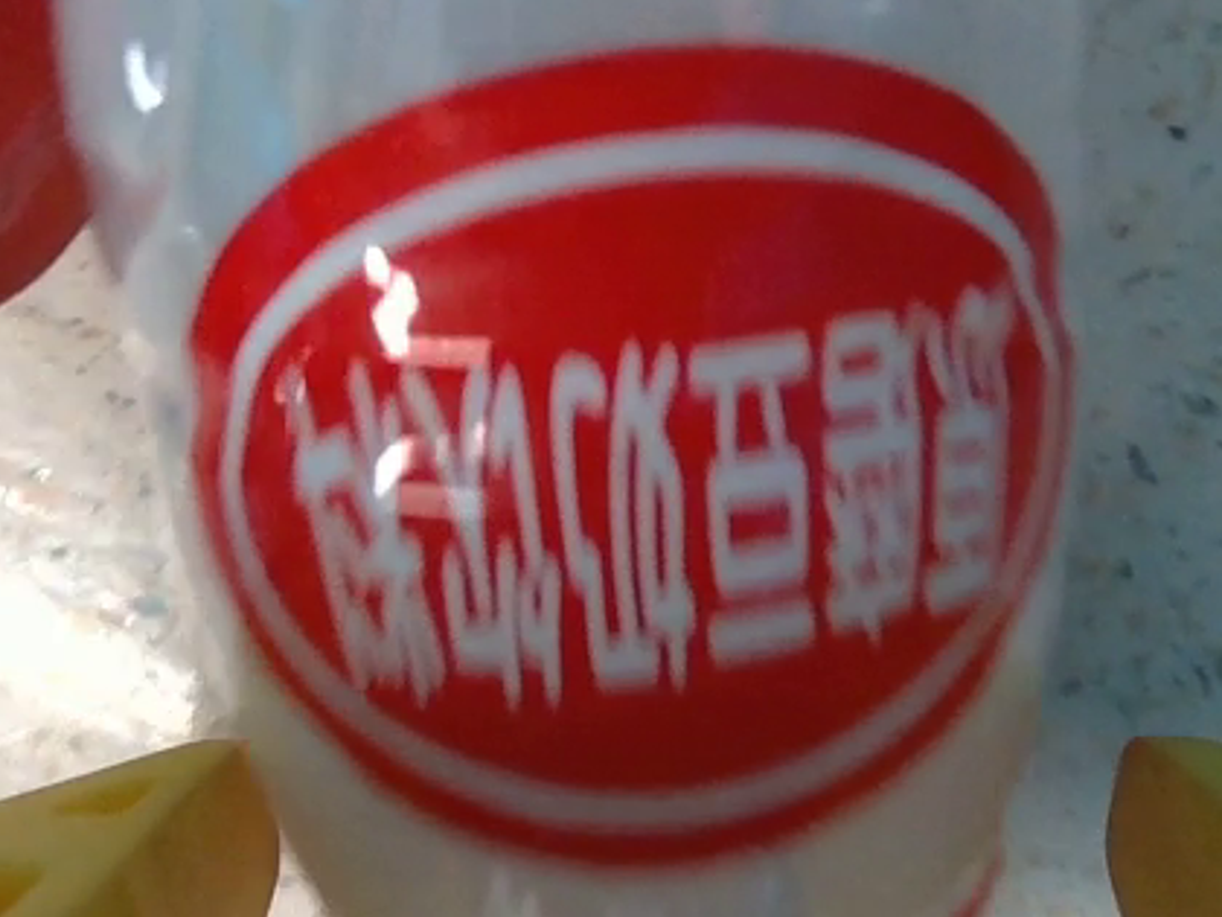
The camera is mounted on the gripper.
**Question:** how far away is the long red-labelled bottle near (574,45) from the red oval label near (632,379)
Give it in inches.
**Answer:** 0.5 in

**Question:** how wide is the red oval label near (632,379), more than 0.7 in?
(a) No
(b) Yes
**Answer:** (b) Yes

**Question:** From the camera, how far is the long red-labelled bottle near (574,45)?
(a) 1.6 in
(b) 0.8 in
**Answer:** (a) 1.6 in

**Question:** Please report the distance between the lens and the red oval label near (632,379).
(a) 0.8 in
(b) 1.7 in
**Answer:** (b) 1.7 in

